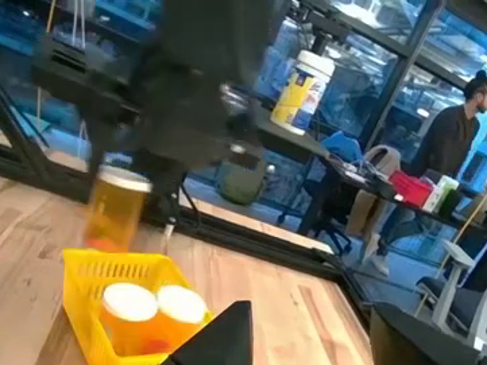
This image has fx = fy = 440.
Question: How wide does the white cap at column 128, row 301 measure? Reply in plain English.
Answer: roughly 42 mm

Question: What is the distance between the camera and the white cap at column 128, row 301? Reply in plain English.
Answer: It's 357 mm away.

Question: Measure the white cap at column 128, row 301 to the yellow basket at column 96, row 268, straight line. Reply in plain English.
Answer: Straight line: 93 mm.

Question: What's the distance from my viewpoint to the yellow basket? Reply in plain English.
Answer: Roughly 427 mm from the viewpoint.

